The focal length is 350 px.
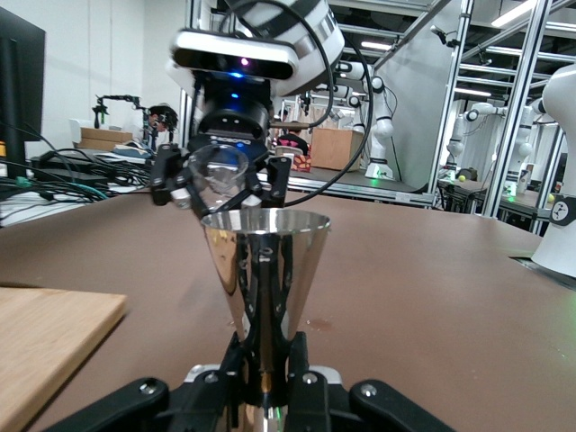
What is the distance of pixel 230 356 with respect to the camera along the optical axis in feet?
0.446

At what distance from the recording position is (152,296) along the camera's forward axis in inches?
15.23

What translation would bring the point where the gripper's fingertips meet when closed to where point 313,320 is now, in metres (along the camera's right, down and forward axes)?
(0.035, 0.047, 0.213)

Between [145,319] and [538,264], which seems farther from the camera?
[538,264]

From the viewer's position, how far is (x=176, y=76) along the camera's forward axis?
0.301m

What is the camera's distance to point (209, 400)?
0.104 metres

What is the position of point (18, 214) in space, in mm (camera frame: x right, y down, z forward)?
(-500, -10, 633)

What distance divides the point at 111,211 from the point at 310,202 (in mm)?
628

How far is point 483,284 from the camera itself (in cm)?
55.7

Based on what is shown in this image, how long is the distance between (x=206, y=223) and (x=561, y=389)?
358 millimetres

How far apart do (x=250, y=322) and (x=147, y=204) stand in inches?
31.17

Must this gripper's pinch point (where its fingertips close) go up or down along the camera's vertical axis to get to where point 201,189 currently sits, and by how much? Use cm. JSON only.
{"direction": "up", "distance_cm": 8.8}

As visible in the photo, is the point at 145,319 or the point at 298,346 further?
the point at 145,319

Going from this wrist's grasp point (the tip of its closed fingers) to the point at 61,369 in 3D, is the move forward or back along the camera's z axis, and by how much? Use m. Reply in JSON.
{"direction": "forward", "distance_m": 0.073}

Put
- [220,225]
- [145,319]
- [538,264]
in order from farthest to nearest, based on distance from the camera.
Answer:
[538,264]
[145,319]
[220,225]

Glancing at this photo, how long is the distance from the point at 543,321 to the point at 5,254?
27.53 inches

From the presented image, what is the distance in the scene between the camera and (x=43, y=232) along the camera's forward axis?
1.796 feet

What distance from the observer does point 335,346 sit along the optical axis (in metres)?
0.333

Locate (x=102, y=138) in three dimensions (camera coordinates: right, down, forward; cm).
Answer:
(-123.9, -53.7, 227.1)

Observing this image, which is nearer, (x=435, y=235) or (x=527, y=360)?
(x=527, y=360)

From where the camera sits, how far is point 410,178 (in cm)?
239.1

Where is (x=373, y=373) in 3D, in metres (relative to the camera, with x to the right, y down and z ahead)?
(0.071, 0.133, 0.299)

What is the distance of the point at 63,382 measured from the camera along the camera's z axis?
9.44 inches

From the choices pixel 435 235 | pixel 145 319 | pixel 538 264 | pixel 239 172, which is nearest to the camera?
pixel 239 172

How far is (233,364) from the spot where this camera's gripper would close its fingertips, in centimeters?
3.7

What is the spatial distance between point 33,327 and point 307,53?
322mm

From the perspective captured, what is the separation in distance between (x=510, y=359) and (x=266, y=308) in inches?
13.51
